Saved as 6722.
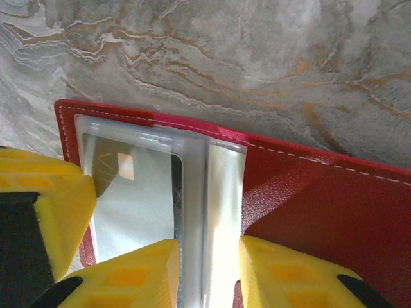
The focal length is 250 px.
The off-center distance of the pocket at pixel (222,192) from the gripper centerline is 5mm to the right.
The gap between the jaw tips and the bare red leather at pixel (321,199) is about 44mm.
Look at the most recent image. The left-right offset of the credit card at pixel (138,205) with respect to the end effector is 30mm to the left.
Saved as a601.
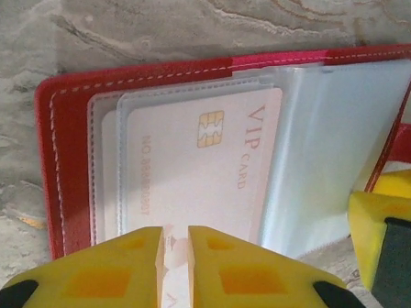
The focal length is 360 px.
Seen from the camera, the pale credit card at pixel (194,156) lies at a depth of 114mm.
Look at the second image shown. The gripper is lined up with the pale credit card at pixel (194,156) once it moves 6mm to the right and 10mm up.
